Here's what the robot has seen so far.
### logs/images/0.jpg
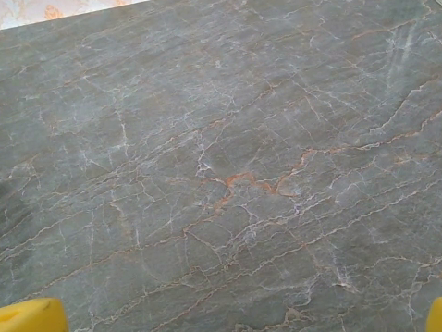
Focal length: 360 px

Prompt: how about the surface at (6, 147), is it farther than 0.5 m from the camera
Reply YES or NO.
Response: NO

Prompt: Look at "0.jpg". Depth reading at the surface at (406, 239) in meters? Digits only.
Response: 0.169

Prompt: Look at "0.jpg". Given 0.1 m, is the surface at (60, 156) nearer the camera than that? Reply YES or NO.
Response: NO

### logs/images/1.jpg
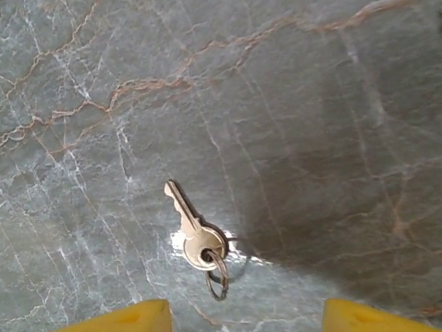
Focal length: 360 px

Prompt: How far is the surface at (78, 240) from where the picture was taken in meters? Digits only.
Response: 0.138

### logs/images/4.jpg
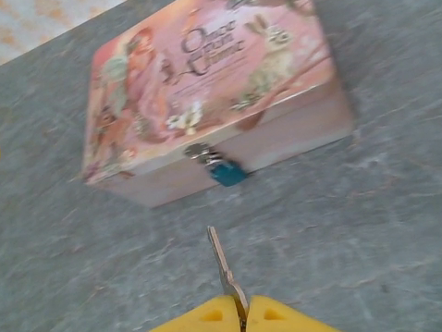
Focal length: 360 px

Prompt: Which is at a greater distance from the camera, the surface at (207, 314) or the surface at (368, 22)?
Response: surface at (368, 22)

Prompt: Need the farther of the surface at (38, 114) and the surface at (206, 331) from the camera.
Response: surface at (38, 114)

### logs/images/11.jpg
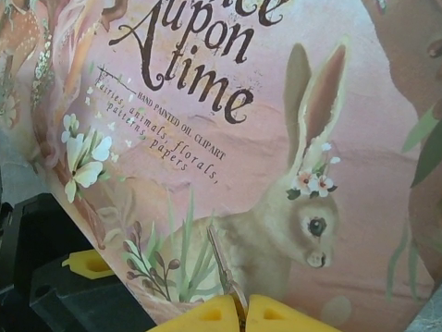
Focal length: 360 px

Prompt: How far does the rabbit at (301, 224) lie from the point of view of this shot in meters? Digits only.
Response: 0.089

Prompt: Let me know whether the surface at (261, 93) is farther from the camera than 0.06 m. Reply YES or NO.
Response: YES

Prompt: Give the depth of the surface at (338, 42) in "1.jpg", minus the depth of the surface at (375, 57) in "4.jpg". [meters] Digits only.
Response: -0.246

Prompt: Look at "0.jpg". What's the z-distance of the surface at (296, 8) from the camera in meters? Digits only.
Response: 0.333

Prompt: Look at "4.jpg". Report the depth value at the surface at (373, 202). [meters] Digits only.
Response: 0.282

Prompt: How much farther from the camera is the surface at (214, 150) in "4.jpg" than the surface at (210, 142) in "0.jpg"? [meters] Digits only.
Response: 0.072

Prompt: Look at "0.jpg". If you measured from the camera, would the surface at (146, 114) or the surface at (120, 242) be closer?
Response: surface at (120, 242)

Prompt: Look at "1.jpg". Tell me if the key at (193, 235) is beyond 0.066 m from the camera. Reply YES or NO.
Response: YES

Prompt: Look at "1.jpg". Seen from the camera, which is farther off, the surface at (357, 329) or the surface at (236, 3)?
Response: surface at (236, 3)

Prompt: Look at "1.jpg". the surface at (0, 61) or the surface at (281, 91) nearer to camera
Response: surface at (281, 91)

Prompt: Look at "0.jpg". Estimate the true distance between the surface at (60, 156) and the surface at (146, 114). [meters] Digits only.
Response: 0.063

